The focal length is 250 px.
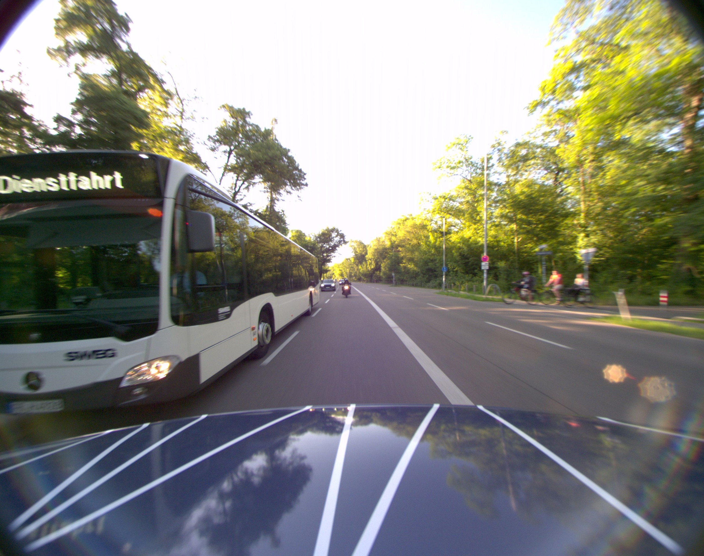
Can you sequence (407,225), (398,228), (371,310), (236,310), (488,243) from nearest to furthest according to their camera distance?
1. (236,310)
2. (371,310)
3. (488,243)
4. (407,225)
5. (398,228)

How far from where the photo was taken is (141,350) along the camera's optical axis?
2419mm

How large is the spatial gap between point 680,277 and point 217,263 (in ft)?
82.6

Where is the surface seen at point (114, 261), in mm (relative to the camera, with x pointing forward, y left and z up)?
(2687, 2599, 214)

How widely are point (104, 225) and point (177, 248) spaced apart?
2.32 ft

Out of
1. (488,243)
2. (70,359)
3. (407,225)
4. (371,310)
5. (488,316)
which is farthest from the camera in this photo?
(407,225)

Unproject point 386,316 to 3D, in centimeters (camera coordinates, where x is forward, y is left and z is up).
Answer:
(1031, -140, -148)

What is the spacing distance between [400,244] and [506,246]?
27.2 m

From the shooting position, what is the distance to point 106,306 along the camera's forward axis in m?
3.02

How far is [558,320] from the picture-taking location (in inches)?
334

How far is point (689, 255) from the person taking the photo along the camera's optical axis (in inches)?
588

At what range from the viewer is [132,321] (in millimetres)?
2574

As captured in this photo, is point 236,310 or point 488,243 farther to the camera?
point 488,243

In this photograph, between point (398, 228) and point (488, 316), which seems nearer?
point (488, 316)

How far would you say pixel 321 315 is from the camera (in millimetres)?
11505

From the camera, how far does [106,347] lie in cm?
244

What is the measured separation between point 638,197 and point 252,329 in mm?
22218

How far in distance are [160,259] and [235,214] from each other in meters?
2.35

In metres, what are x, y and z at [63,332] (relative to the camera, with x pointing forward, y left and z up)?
(2.53, 2.97, -0.53)

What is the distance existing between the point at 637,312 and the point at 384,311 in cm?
1144

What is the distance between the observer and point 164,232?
2.61 meters

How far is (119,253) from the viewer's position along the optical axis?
2697 mm

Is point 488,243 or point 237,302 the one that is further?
point 488,243
